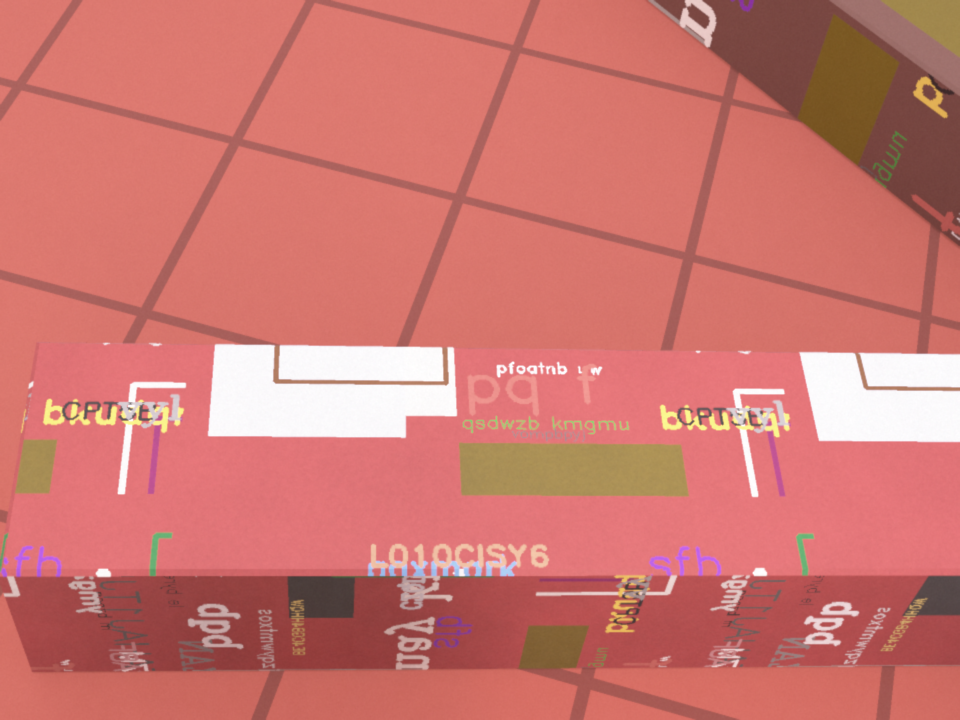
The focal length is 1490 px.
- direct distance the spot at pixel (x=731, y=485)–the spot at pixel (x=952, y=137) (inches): 5
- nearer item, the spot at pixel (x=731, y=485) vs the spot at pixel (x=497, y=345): spot at pixel (x=731, y=485)
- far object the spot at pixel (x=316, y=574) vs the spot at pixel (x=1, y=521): spot at pixel (x=1, y=521)
